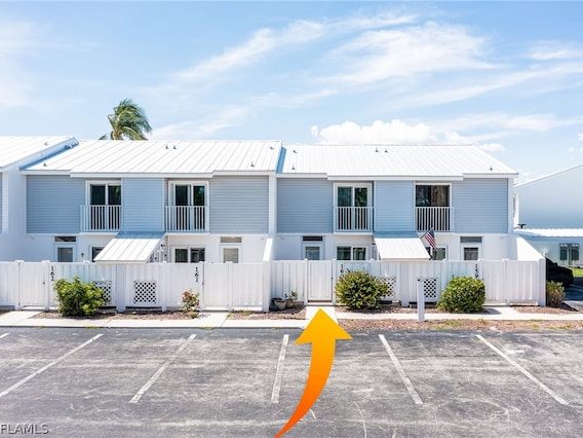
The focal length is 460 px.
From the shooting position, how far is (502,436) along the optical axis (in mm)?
7475

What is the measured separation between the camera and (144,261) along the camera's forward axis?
1767 centimetres

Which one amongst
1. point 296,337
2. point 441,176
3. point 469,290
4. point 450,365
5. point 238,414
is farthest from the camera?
point 441,176

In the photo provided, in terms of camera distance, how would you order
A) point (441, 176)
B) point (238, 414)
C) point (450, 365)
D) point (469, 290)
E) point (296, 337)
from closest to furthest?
point (238, 414) < point (450, 365) < point (296, 337) < point (469, 290) < point (441, 176)

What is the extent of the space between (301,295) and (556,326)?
28.4ft

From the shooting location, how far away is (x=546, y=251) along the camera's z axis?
32.0m

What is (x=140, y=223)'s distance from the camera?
815 inches

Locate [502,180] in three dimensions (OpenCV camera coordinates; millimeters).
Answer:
(10056, -1834, 21705)

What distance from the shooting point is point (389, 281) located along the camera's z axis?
17.5 metres

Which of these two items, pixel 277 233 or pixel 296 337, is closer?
pixel 296 337

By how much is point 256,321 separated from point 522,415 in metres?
8.82

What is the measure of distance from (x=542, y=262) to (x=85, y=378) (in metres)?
15.5

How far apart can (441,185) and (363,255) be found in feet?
16.4

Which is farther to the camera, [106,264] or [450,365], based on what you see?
[106,264]

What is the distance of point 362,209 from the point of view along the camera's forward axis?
21.6 meters

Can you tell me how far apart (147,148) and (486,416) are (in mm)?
21297

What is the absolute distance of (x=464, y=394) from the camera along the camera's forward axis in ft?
30.0

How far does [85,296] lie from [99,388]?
6.95m

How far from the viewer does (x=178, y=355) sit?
1192cm

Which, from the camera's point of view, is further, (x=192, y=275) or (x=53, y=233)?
(x=53, y=233)

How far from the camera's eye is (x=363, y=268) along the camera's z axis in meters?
17.5

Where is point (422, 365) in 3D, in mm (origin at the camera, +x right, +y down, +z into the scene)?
(3112, 3476, 10873)

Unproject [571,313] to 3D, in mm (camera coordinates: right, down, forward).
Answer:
(10051, 3375, 16296)
